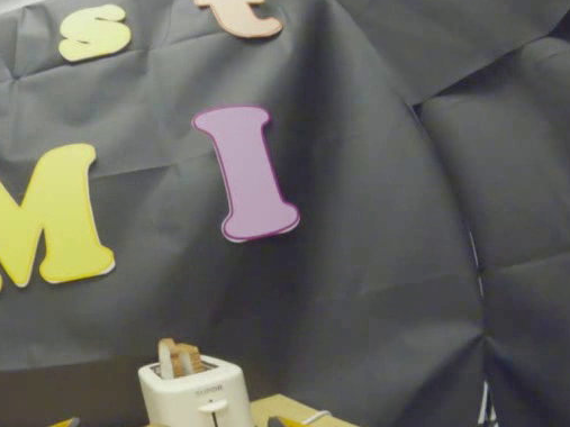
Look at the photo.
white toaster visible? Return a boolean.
True
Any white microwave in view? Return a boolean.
False
